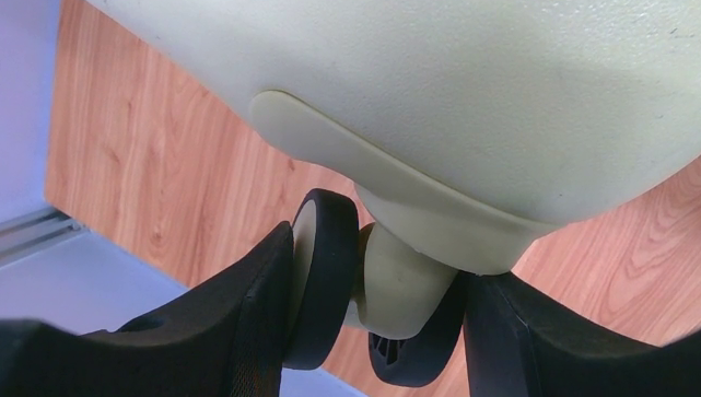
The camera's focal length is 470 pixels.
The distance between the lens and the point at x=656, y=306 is 12 inches.
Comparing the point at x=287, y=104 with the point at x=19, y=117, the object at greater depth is the point at x=19, y=117.
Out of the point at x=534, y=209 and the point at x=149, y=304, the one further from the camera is the point at x=149, y=304.
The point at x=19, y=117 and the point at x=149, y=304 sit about 9 inches from each other.
